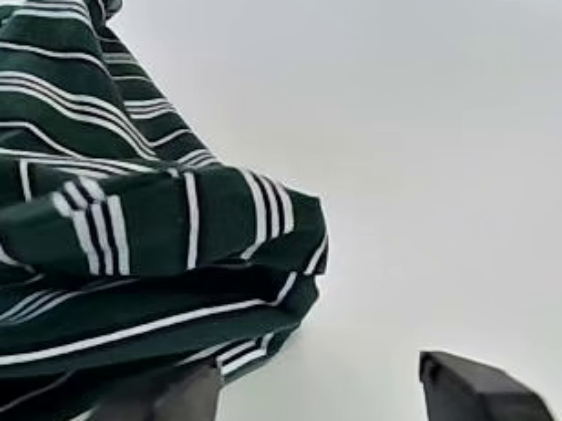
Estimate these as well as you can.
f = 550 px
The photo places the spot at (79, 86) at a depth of 23.9 centimetres.
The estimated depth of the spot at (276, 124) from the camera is 30.1 centimetres.
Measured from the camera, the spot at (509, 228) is 23.6 centimetres away.
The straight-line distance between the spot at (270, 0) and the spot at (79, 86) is 24.0 centimetres.
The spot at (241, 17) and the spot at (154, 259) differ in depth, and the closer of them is the spot at (154, 259).
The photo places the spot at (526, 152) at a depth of 28.6 centimetres.
